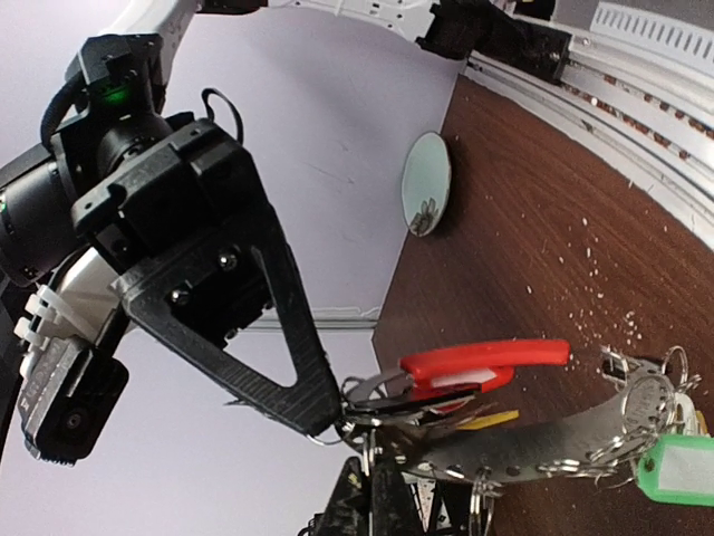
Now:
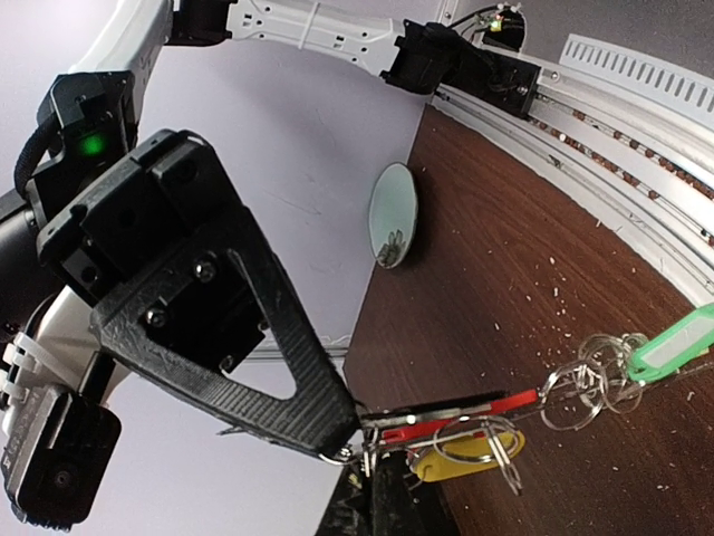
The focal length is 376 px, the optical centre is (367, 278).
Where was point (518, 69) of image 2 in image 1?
[549, 37]
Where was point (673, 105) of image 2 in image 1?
[701, 67]
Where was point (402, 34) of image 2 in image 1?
[437, 1]
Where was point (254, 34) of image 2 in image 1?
[291, 1]
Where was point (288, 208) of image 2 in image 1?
[321, 176]
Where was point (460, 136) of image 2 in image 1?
[493, 104]
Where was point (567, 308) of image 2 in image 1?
[599, 269]
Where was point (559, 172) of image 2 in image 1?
[591, 136]
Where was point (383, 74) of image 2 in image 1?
[418, 40]
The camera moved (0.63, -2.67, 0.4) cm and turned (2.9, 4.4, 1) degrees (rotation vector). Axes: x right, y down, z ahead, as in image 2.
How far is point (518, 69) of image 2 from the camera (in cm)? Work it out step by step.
Match in image 1: (549, 37)
Lens distortion: too large to triangulate
Depth by eye ≈ 38.0 cm
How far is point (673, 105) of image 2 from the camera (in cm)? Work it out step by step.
Match in image 1: (701, 67)
Lens distortion: too large to triangulate
Depth by eye ≈ 21.6 cm
